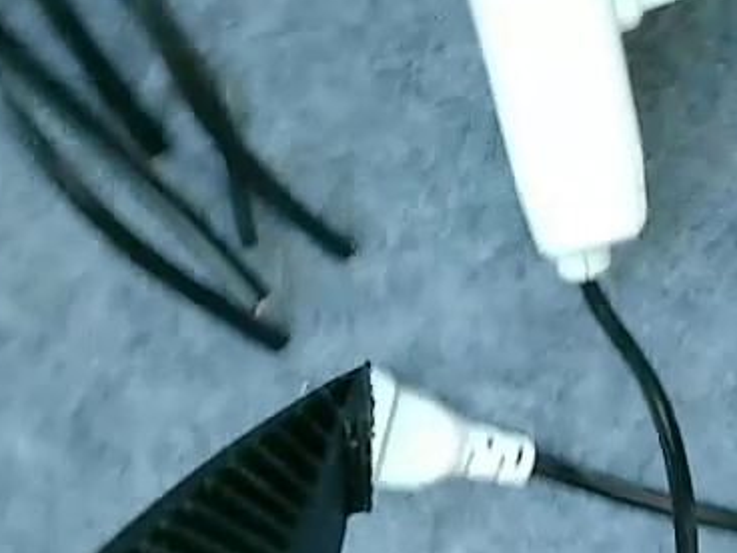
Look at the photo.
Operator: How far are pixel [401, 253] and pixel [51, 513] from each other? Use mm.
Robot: About 108mm apart.
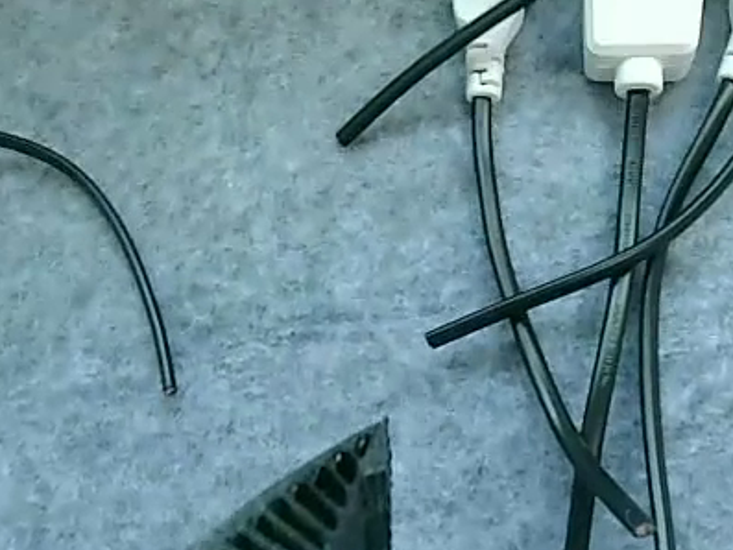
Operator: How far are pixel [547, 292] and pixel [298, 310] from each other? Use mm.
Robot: About 65mm apart.
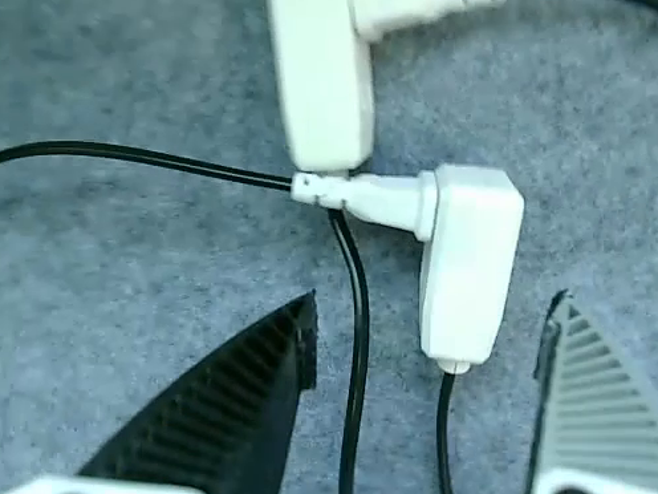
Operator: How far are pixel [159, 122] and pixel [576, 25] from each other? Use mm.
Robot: About 128mm apart.
